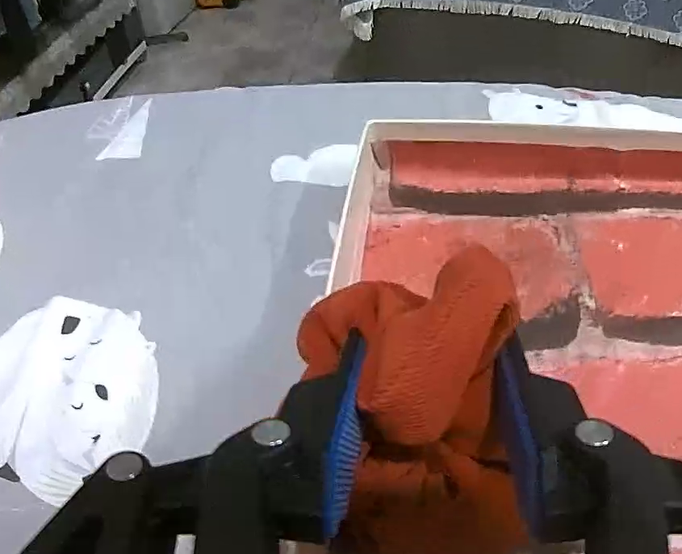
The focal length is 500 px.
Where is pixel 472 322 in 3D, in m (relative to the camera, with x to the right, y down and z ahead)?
(0.027, 0.010, 0.100)

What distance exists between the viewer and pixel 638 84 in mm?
1224

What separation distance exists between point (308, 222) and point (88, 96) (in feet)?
6.459

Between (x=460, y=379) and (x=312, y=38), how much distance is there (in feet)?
7.494

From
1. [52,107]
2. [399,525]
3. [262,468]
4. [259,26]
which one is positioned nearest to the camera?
[262,468]

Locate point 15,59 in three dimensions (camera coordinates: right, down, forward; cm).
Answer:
(-110.8, -64.3, 126.2)

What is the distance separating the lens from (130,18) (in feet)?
6.576

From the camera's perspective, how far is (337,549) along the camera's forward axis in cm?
14.2

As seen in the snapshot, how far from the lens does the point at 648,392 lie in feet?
0.514

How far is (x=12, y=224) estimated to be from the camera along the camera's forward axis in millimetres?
258

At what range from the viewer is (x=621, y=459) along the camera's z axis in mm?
63

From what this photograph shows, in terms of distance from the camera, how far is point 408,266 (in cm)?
21.3

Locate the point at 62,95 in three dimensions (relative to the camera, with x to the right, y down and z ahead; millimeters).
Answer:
(-1098, -634, 1600)

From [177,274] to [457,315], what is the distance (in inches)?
6.24

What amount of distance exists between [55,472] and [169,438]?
5.4 centimetres

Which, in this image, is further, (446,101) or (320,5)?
(320,5)

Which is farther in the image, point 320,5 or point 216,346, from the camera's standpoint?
point 320,5

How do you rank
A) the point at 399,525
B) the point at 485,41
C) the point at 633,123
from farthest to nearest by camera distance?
1. the point at 485,41
2. the point at 633,123
3. the point at 399,525

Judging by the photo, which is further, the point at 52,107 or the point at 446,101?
the point at 52,107

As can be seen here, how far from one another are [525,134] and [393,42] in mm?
1156

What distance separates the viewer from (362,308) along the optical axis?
0.389ft

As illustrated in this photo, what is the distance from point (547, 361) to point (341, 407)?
116 millimetres

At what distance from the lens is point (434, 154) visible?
9.40 inches
